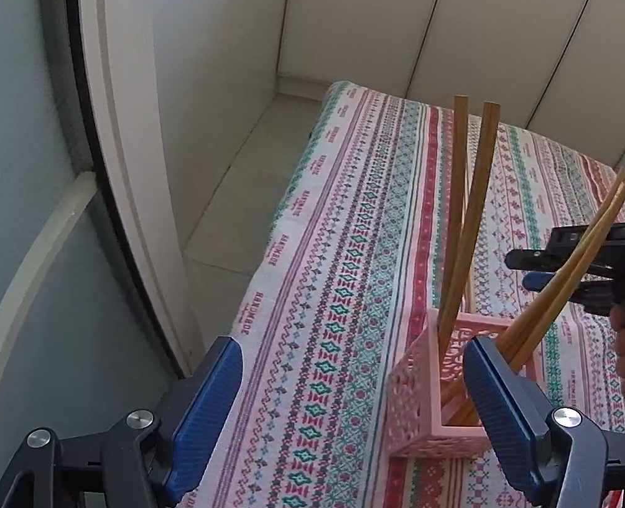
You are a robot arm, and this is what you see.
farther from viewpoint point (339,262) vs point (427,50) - Point (427,50).
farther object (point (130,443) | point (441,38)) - Point (441,38).
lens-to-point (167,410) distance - 8.1cm.
